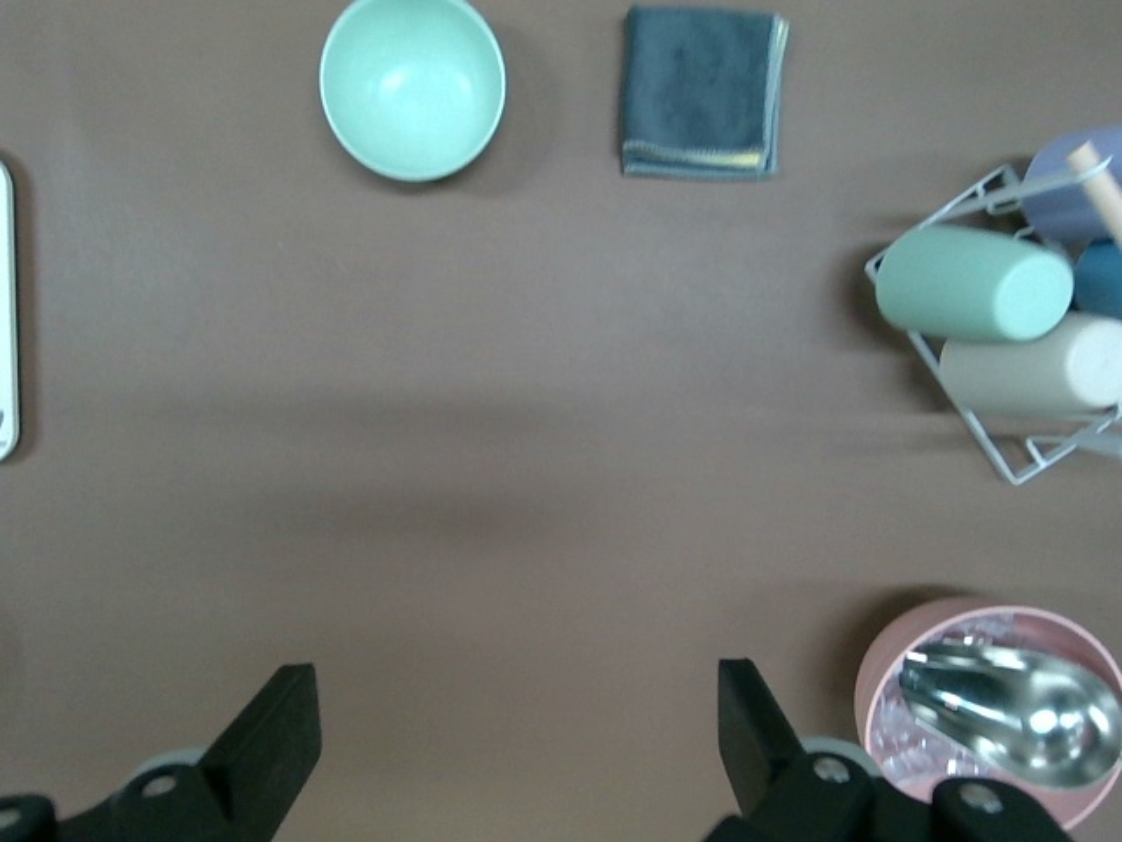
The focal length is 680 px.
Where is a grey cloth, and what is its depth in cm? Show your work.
Position in the image: (703, 69)
Endpoints: (623, 88), (779, 99)
Span in pixels = sqrt((779 - 623)**2 + (99 - 88)**2) = 156 px
True span ~ 12.1 cm
Distance from the camera = focal length * true span / span in pixels = 680 * 12.1 / 156 = 52.7 cm
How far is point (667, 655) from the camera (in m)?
0.595
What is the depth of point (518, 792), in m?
0.613
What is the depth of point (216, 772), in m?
0.112
